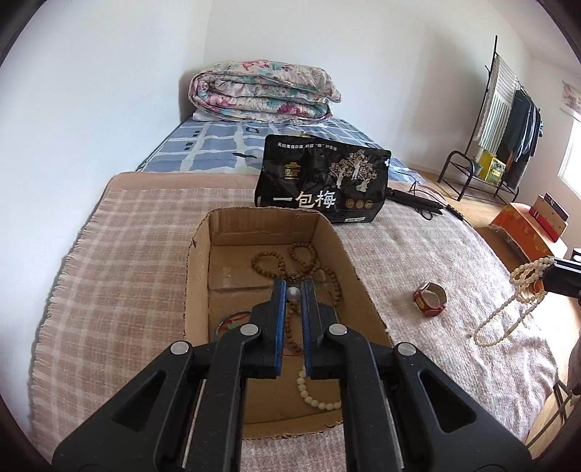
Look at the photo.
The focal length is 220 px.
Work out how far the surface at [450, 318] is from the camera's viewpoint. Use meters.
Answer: It's about 0.268 meters away.
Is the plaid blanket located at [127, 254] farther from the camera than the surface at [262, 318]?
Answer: Yes.
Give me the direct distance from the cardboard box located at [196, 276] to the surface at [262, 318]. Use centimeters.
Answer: My estimate is 16.3 centimeters.
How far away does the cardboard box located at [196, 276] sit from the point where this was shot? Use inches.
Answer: The depth is 8.8 inches.
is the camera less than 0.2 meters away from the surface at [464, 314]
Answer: No.
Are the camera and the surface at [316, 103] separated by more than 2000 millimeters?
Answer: No.
